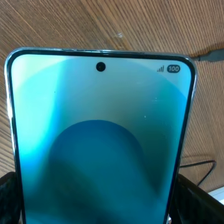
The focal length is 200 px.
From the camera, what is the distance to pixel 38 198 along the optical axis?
89mm

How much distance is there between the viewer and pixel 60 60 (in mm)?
66

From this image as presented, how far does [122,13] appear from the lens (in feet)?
0.560

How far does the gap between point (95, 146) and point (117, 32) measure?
5.21 inches

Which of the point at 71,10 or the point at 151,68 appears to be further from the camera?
the point at 71,10

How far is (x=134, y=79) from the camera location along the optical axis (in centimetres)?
6.9

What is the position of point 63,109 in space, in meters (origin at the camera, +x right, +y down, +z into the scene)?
(-0.018, -0.001, 0.072)

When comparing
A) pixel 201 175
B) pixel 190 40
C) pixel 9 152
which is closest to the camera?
pixel 190 40

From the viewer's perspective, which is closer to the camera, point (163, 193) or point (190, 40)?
point (163, 193)

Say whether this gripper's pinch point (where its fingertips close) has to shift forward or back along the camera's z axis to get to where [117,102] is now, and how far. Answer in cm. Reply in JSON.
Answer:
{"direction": "back", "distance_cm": 2.3}

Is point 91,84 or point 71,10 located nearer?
point 91,84

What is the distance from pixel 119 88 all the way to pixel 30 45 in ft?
0.439

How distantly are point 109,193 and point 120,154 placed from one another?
22mm

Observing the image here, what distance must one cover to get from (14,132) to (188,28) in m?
0.182

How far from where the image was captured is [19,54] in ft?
0.214

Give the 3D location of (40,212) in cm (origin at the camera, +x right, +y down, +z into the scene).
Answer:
(-3.4, 4.8, 9.2)

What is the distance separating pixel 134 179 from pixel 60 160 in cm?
3.2

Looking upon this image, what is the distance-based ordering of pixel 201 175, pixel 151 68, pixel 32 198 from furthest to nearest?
pixel 201 175 > pixel 32 198 > pixel 151 68

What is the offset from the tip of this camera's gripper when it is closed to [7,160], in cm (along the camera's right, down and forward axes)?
(-13.1, 3.0, 16.3)

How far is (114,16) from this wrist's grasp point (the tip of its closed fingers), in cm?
13.8

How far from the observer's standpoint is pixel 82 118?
74mm

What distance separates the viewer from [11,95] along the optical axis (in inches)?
2.74

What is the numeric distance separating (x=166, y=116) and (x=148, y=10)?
133 mm

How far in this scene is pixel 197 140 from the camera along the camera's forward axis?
1.034ft

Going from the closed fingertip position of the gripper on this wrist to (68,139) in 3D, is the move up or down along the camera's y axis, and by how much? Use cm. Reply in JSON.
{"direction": "up", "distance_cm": 2.4}

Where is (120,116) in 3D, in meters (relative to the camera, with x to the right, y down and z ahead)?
(0.003, 0.002, 0.074)

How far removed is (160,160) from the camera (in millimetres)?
83
